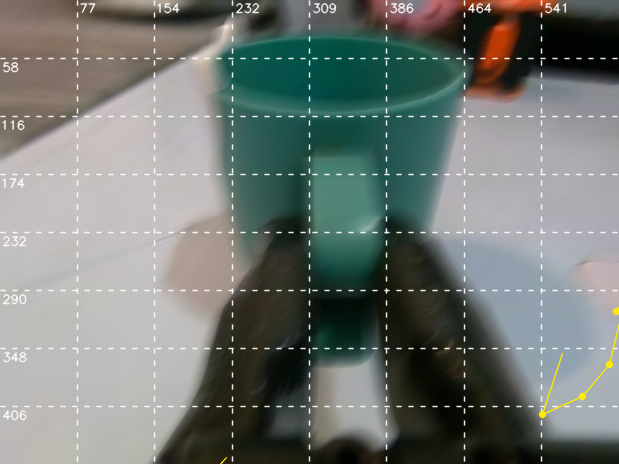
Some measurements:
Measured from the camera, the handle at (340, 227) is 79 millimetres away.
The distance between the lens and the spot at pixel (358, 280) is 80 millimetres.
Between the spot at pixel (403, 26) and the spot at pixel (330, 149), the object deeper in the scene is the spot at pixel (403, 26).
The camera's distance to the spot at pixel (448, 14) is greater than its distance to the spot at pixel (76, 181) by 147 millimetres.
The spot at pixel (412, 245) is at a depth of 75 millimetres.
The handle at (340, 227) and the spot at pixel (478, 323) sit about 30 millimetres from each other.
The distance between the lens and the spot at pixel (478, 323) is 62 millimetres.
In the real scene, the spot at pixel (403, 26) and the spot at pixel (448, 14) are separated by 46 millimetres, point to point.
